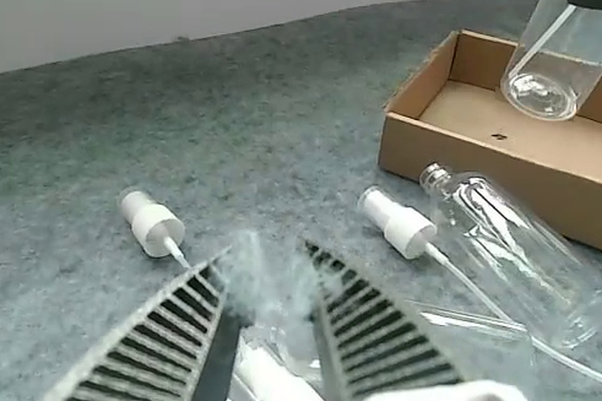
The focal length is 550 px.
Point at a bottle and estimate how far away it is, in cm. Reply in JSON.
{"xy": [515, 258], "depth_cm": 29.3}
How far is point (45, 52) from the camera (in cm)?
44.4
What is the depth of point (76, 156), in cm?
35.2
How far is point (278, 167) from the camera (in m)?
0.351
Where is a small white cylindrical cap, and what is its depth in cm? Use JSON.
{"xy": [406, 227], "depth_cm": 28.4}
